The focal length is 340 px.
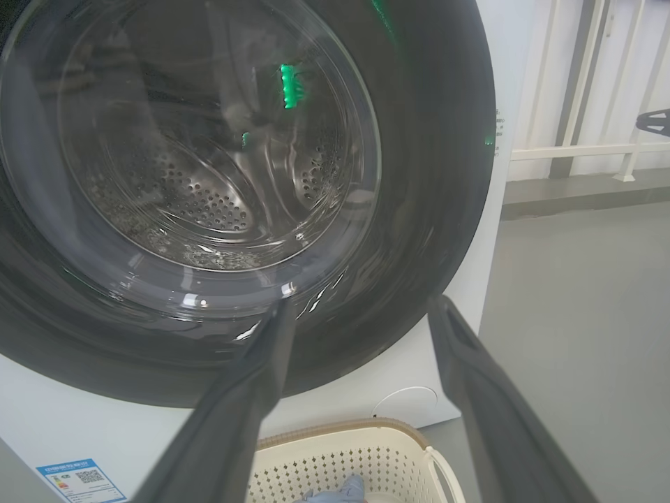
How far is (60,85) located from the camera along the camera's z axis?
25.5 centimetres

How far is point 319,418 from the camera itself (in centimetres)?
45.6

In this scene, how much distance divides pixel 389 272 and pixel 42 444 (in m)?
0.425

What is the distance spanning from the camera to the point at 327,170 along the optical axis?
32.7cm

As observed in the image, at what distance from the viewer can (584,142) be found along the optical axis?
1274mm

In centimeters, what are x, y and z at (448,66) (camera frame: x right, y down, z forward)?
(8.2, -13.4, 23.4)

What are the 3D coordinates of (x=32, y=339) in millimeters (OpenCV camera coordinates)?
(-250, 73, 299)

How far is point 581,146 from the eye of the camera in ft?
4.126

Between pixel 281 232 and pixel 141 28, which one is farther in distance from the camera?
pixel 281 232

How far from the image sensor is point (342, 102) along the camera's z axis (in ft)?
0.922

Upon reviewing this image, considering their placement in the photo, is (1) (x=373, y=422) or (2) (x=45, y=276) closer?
(2) (x=45, y=276)

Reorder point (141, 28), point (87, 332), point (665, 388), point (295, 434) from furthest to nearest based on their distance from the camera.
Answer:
point (665, 388) > point (295, 434) > point (87, 332) > point (141, 28)

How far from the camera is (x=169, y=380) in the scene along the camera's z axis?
0.339 metres

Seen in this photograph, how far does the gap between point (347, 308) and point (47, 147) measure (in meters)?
0.278

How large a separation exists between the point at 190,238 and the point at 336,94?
0.201 meters

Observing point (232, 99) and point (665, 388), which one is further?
point (665, 388)

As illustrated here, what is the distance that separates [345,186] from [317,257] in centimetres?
8.4

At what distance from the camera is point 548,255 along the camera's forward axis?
94.8cm

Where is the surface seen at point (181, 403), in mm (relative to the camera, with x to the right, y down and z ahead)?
(-150, 150, 351)

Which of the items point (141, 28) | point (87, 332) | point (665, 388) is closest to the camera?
point (141, 28)

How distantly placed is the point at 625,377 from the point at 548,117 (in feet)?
3.367

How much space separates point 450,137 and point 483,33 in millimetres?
75

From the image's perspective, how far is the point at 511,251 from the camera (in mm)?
983
